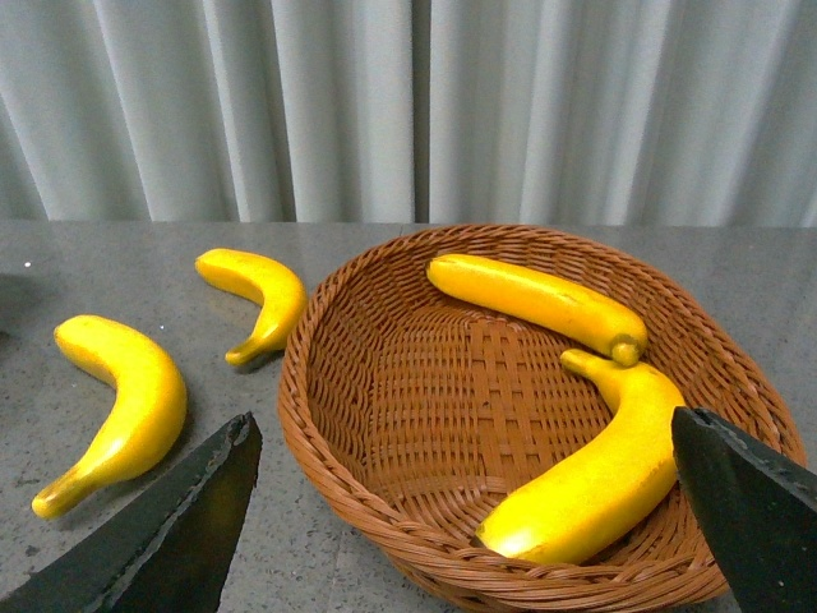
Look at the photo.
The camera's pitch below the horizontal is 29 deg.
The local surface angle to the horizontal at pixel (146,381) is 5 deg.
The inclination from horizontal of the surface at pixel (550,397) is 2 deg.
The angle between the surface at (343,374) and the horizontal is 56 deg.
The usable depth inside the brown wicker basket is 5.6 cm.
